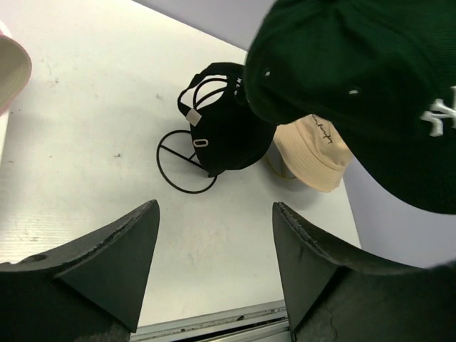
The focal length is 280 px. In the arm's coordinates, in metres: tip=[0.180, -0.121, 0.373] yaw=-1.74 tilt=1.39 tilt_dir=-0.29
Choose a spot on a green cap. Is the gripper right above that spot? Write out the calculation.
Green cap: at (368, 65)
Going straight down, the gripper lands at: (90, 272)
Error right in the picture ~ 0.058 m
Error up in the picture ~ 0.078 m
Picture right, in the arm's axes = (cos(yaw), sin(yaw)) = (cos(-1.74), sin(-1.74)) = (-0.168, -0.986)
Picture up, in the arm's axes = (-sin(yaw), cos(yaw)) = (0.986, -0.168)
Move = error right * picture right + error up * picture up = 0.058 * (-0.168, -0.986) + 0.078 * (0.986, -0.168) = (0.067, -0.070) m
Goal = tip + move = (0.180, -0.121) + (0.067, -0.070) = (0.247, -0.191) m
Distance to move = sqrt(0.067**2 + (-0.070)**2) = 0.097 m
Lined up (within 0.02 m)? 0.097 >= 0.02, so no
